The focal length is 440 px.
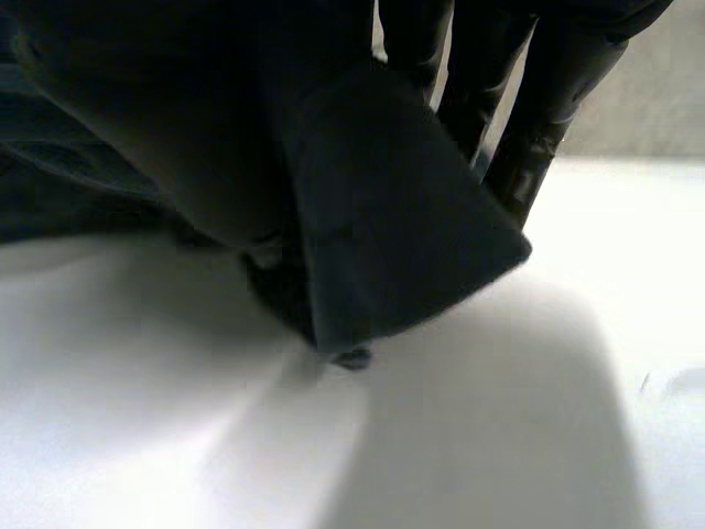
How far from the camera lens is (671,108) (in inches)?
20.43

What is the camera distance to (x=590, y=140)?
56.3cm

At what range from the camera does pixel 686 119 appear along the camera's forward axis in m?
0.52

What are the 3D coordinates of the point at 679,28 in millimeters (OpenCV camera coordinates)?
(376, -265, 491)

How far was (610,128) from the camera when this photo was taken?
55.0 centimetres

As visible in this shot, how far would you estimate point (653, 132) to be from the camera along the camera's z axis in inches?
21.02

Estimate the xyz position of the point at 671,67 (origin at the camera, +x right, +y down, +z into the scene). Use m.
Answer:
(0.379, -0.227, 0.505)

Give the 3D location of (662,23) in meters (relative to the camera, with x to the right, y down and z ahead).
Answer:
(0.360, -0.272, 0.494)

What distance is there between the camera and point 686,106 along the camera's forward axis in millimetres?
512

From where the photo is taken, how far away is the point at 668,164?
1.685ft

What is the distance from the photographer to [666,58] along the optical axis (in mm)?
504

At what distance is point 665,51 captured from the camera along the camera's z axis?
1.647ft
